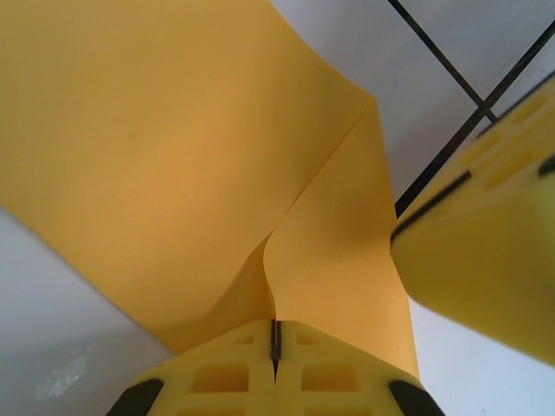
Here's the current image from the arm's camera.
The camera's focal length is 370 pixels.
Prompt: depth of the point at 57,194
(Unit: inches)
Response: 3.4 in

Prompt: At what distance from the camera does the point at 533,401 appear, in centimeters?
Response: 12.0 cm

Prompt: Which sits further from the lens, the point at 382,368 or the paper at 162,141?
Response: The paper at 162,141

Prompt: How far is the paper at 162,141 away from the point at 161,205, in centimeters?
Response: 1.8 cm

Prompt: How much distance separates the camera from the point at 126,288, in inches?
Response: 3.5 in

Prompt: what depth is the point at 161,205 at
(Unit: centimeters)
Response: 9.5 cm

